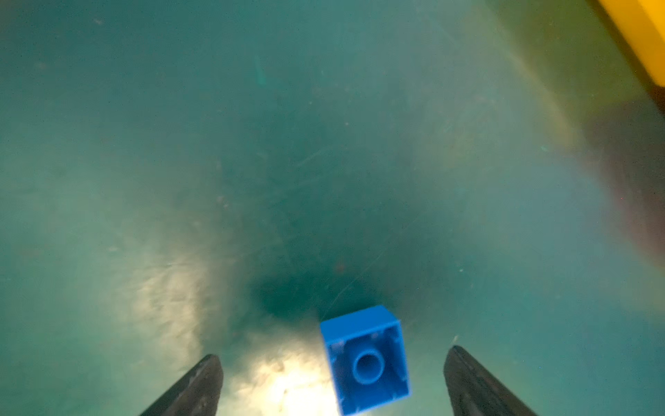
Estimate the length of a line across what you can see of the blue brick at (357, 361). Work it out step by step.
True size ≈ 3.2 cm
Opposite edges: (330, 368), (404, 351)
Size in the image = √((404 - 330)² + (368 - 351)²) = 76 px
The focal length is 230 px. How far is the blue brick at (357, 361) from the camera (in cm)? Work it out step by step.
Distance = focal length · true size / size in the image = 230 · 3.2 / 76 = 9.7 cm
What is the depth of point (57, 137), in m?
0.093
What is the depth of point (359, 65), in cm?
10.9
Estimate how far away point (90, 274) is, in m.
0.098
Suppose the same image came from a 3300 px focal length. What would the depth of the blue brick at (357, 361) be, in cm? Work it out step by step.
Distance = focal length · true size / size in the image = 3300 · 3.2 / 76 = 138.9 cm
